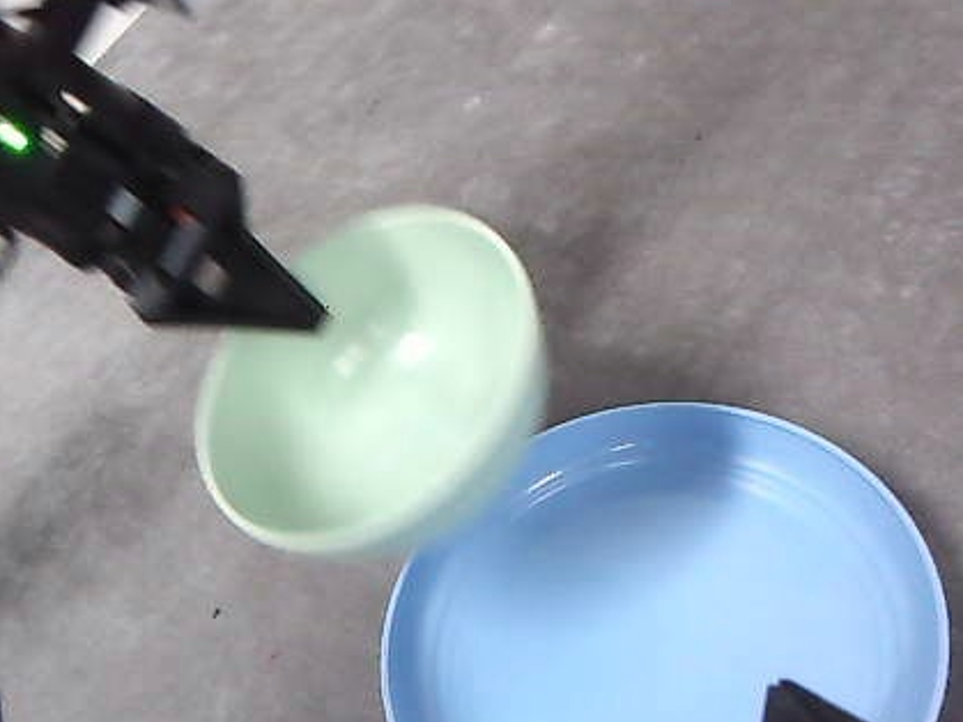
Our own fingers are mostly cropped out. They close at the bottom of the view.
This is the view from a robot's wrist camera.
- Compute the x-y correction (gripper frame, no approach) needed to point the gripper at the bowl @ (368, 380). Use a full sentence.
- The sideways and vertical offset from the gripper's axis to the bowl @ (368, 380) is 6 mm left and 53 mm down.
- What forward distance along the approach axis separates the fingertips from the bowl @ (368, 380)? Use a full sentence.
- The along-axis distance from the fingertips to the bowl @ (368, 380) works out to 323 mm.
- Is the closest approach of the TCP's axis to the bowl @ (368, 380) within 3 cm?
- No
